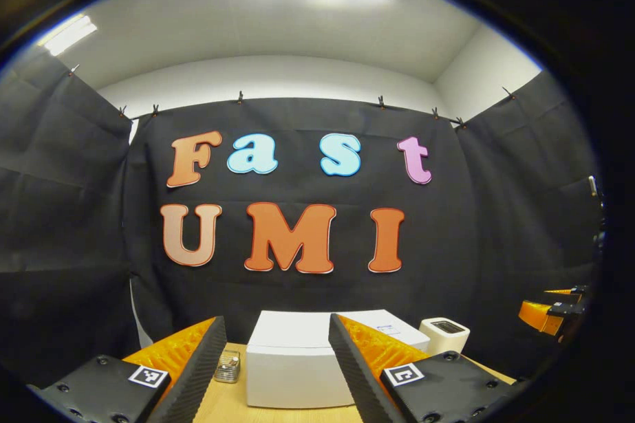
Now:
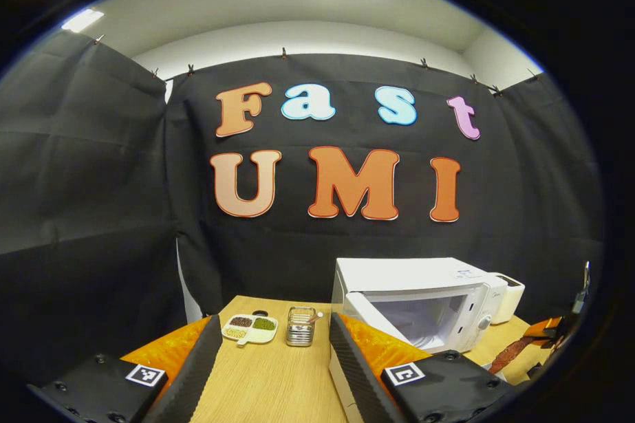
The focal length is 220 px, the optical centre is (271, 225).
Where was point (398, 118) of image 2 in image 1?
[340, 169]
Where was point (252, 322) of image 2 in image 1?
hidden
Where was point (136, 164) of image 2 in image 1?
[96, 206]
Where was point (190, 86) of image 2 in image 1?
[151, 128]
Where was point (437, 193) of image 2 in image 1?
[377, 245]
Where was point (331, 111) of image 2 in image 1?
[274, 164]
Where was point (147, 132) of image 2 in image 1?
[109, 175]
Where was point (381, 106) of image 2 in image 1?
[324, 156]
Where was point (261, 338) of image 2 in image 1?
hidden
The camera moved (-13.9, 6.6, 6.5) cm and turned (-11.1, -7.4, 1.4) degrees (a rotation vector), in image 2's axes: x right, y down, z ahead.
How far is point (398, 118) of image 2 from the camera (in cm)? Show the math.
Same point in image 1: (340, 169)
Lens distortion: too large to triangulate
Depth by eye ≈ 74.2 cm
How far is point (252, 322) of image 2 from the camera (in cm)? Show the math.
Same point in image 1: hidden, so can't triangulate
Depth by eye ≈ 64.8 cm
